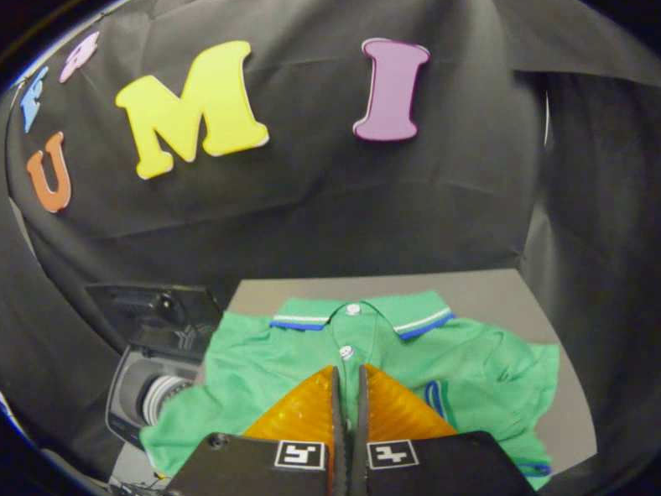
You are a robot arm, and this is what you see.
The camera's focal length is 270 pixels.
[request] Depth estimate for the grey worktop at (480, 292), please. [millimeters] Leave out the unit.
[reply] 273
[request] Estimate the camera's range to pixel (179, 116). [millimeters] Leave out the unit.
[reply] 464
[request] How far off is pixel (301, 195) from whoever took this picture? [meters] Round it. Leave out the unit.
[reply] 0.61
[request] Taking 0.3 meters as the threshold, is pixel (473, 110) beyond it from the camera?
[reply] Yep.
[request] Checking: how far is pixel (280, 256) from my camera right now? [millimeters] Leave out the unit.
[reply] 708
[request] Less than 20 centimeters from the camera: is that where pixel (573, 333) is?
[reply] Nope.
